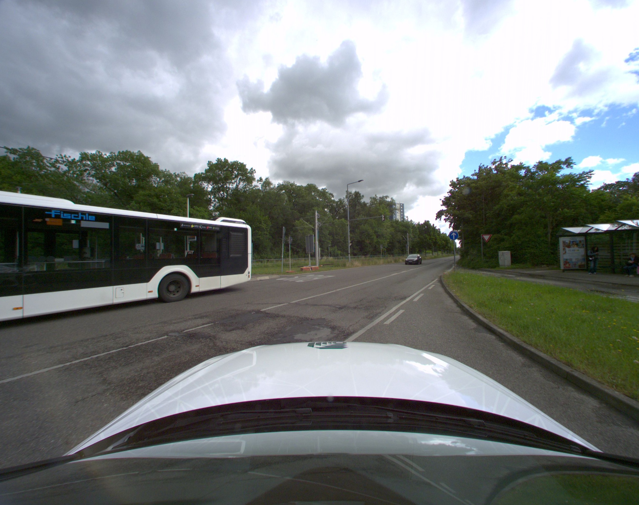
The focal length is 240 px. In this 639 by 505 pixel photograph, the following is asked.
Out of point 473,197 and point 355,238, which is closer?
point 473,197

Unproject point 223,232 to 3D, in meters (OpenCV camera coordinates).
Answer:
(-4.05, -0.73, 9.67)

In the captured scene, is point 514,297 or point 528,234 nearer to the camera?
point 514,297

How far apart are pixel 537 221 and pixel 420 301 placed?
21122 mm

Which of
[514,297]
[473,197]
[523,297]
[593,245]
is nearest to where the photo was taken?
[514,297]

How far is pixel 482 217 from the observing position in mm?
27596

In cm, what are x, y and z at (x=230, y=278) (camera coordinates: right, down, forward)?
(-386, 109, 982)

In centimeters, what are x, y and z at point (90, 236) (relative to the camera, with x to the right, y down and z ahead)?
(-725, -44, 743)

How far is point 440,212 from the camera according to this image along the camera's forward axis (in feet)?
117

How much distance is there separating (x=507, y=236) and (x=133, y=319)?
2769 centimetres

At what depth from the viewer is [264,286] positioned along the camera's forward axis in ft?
39.5

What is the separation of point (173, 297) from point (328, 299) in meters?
5.26

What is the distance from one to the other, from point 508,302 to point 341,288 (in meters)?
6.08

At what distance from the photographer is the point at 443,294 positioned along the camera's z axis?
884 cm

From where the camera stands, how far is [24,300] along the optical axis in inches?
210

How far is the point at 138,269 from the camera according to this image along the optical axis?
7192 millimetres

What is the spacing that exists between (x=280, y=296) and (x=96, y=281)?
5198mm

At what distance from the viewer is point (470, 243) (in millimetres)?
29669

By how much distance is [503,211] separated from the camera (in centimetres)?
2380

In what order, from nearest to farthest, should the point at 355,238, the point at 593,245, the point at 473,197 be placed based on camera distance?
the point at 593,245 < the point at 473,197 < the point at 355,238

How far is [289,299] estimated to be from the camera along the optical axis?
8147 millimetres

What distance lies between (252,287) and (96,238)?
5.98 metres
